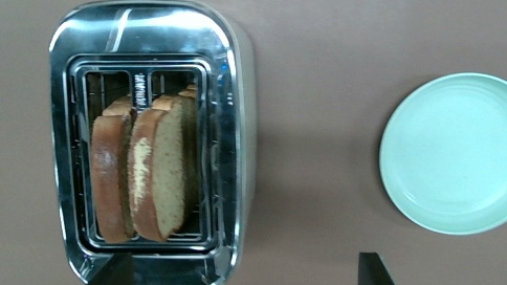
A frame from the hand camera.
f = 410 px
gap fingertips the toaster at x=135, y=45 - 205 millimetres
gap fingertips the plate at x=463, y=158 - 417 millimetres
gap fingertips the slice at x=112, y=127 - 170 millimetres
